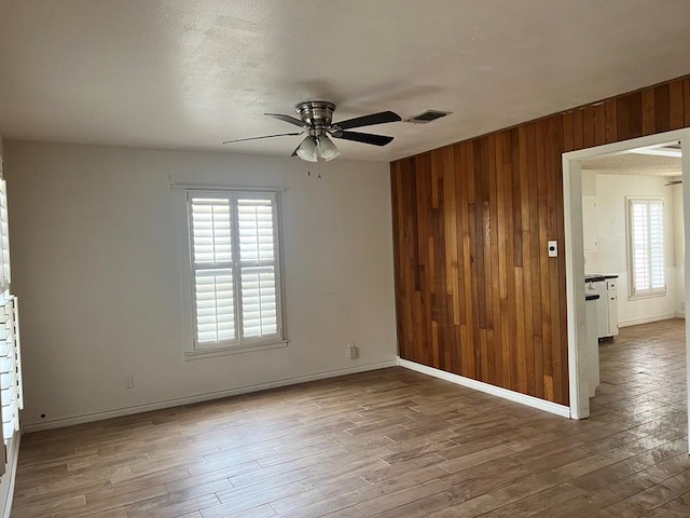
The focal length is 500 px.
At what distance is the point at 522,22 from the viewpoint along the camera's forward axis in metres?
2.33

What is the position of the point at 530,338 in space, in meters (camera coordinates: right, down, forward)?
(1.62, 0.69, 4.39)

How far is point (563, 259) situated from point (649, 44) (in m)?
1.80

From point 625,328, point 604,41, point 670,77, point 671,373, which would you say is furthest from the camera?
point 625,328

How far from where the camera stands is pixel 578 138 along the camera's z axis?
3912mm

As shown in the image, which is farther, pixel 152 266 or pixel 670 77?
pixel 152 266

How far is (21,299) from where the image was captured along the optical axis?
168 inches

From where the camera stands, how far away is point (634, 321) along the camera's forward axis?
8.21 metres

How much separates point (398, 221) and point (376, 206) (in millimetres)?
316

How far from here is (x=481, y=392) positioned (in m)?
4.90

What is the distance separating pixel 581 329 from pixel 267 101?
2975mm

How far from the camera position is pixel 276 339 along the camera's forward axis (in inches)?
210

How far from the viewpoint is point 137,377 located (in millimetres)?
4711

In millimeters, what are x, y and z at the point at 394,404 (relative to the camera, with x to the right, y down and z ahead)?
(454, 1342, 4672)

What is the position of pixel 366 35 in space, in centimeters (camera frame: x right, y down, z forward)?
(10, -107, 241)

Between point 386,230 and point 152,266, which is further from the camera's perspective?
point 386,230

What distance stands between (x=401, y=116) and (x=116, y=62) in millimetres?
2085

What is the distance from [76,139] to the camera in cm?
433

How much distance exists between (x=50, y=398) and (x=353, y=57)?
12.6 feet

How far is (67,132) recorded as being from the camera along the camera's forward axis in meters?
4.06

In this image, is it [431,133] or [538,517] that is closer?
[538,517]

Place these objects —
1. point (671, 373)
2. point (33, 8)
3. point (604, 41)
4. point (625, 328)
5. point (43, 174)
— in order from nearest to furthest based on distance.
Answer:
point (33, 8) < point (604, 41) < point (43, 174) < point (671, 373) < point (625, 328)

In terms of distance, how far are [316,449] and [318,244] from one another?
2.47 m
